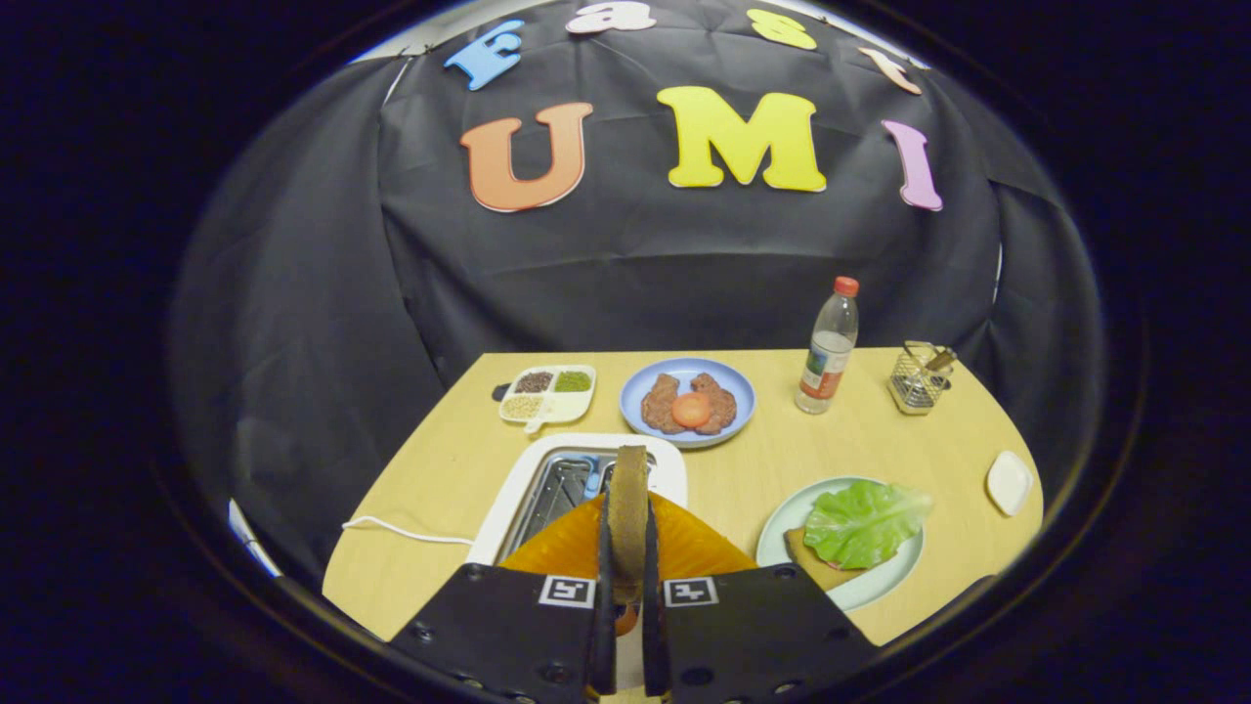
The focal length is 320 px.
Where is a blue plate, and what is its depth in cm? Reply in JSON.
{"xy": [684, 368], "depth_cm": 58.0}
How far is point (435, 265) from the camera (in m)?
0.702
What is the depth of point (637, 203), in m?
0.635
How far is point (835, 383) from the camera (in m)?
0.411
